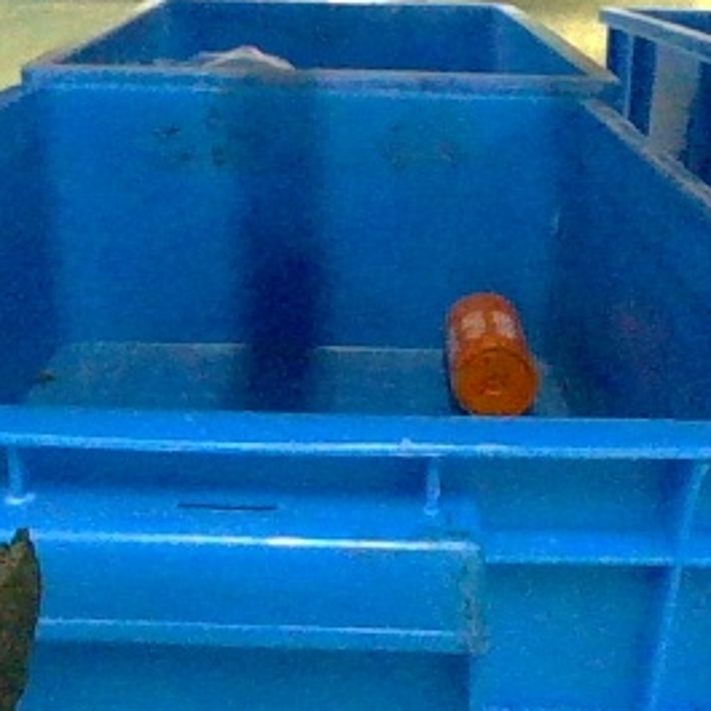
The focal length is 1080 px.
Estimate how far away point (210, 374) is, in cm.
62.3
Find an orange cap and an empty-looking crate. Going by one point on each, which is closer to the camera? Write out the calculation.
Orange cap: pixel (495, 374), depth ≈ 55.2 cm
Empty-looking crate: pixel (540, 661), depth ≈ 24.0 cm
Depths: 24.0 < 55.2
Answer: empty-looking crate
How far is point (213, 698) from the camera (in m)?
0.242
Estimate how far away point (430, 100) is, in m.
0.593
